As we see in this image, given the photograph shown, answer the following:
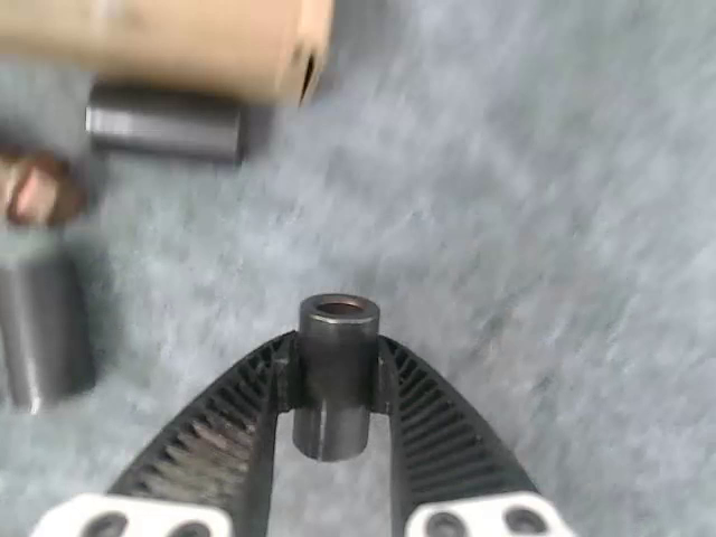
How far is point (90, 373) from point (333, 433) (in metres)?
0.07

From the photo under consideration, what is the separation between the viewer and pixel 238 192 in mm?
138

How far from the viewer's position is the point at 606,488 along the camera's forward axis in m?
0.16

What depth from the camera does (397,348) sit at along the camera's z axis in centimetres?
12.0

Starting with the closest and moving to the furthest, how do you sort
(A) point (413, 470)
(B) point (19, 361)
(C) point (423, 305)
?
(A) point (413, 470), (B) point (19, 361), (C) point (423, 305)

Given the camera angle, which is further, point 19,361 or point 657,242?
point 657,242

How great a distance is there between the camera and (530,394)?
15.3cm

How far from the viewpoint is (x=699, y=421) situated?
0.527 feet

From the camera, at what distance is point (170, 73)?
11.1 centimetres

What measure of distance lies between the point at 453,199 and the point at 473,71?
0.121 ft

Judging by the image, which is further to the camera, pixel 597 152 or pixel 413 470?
pixel 597 152

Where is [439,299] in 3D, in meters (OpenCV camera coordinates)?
(0.021, 0.009, 0.148)

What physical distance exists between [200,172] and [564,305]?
0.11 meters

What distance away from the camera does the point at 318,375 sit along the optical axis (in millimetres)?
114

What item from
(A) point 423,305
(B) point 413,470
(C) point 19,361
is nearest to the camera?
(B) point 413,470

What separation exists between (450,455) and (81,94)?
0.13 meters

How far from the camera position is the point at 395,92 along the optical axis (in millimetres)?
142

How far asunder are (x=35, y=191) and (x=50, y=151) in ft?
0.06

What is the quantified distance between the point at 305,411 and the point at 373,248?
5.0cm

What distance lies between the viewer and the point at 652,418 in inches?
6.25

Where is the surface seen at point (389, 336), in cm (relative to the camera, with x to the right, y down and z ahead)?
(0.6, 1.9, 14.6)

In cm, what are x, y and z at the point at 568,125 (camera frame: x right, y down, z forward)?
(5.9, -4.3, 15.0)
